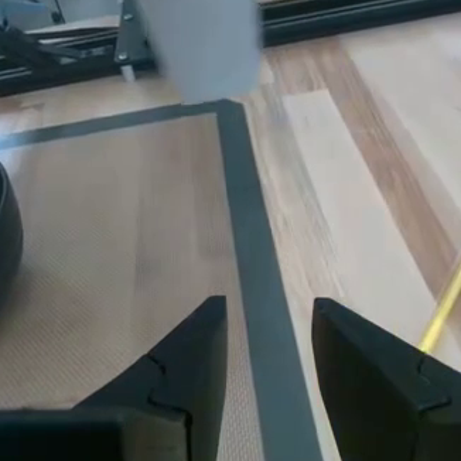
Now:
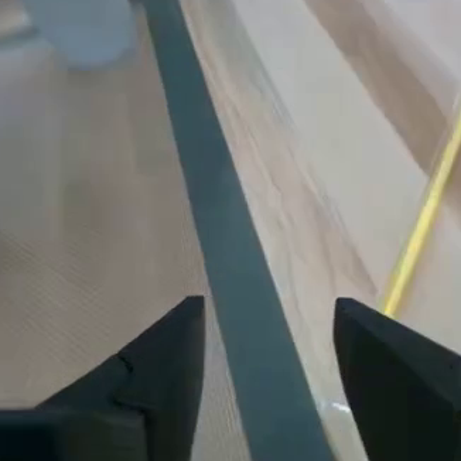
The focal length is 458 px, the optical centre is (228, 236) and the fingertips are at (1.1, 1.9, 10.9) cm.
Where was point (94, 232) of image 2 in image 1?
[158, 303]
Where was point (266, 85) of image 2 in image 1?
[312, 201]
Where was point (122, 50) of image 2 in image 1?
[193, 148]
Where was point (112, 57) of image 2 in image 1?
[185, 153]
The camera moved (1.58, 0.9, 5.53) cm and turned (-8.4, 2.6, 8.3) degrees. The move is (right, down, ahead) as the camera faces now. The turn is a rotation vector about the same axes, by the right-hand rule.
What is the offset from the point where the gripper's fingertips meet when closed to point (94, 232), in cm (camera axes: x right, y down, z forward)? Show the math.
In image 1: (158, 303)
Lens distortion: small
With the camera's turn undone = (158, 303) rotated by (8.4, -2.6, -8.3) degrees = (143, 247)
Parallax in x = 143 - 94 = 49 px
Pixels from centre = 143 - 228 = -85 px
Depth = (focal length × move right - pixels from centre × move ahead) / parallax = (458 × 1.58 - (-85) × 5.53) / 49 = (723.64 - (-470.05)) / 49 = 1193.69 / 49 = 24.4 cm
Right of the camera = (x - centre x) × depth / focal length = (94 - 228) × 24.4 / 458 = -7.1 cm
Down from the camera = (y - centre y) × depth / focal length = (232 - 236) × 24.4 / 458 = -0.2 cm
From the fingertips = (right, down, depth) - fingertips = (-7.1, -0.2, 24.4) - (1.1, 1.9, 10.9) = (-8.2, -2.1, 13.5) cm
Between the fingers? no
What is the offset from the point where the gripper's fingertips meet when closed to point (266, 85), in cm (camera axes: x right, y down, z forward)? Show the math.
In image 1: (312, 201)
Lens distortion: small
With the camera's turn undone = (312, 201) rotated by (8.4, -2.6, -8.3) degrees = (282, 122)
Parallax in y = 122 - 85 = 37 px
Pixels from centre = 122 - 236 = -114 px
Depth = (focal length × move down - pixels from centre × move ahead) / parallax = (458 × 0.9 - (-114) × 5.53) / 37 = (412.2 - (-630.42)) / 37 = 1042.62 / 37 = 28.2 cm
Right of the camera = (x - centre x) × depth / focal length = (266 - 228) × 28.2 / 458 = 2.3 cm
Down from the camera = (y - centre y) × depth / focal length = (85 - 236) × 28.2 / 458 = -9.3 cm
From the fingertips = (right, down, depth) - fingertips = (2.3, -9.3, 28.2) - (1.1, 1.9, 10.9) = (1.2, -11.2, 17.3) cm
Between the fingers? no
